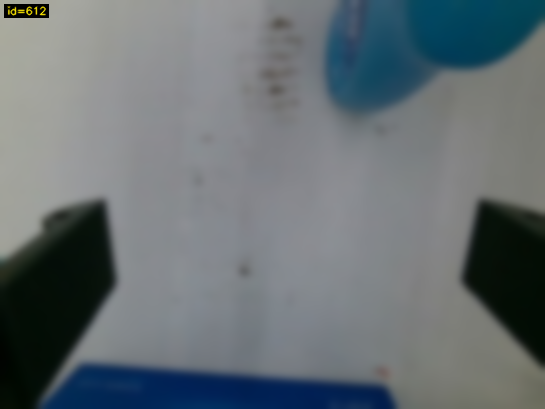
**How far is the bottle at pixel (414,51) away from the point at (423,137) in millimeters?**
152 mm.

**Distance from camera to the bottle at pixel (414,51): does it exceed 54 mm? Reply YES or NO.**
YES.

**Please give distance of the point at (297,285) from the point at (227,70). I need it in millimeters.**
167 mm.

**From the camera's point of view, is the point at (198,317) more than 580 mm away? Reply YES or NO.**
NO.

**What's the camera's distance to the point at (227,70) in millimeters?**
263 mm.

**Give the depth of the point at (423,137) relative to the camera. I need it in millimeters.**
272 mm.

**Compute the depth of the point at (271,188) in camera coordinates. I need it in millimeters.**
274 mm.

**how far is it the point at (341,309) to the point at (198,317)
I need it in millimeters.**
111 mm.

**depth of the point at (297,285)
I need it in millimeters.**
284 mm.

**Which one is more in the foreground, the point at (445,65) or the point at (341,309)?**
The point at (445,65).

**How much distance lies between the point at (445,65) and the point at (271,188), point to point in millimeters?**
162 mm.

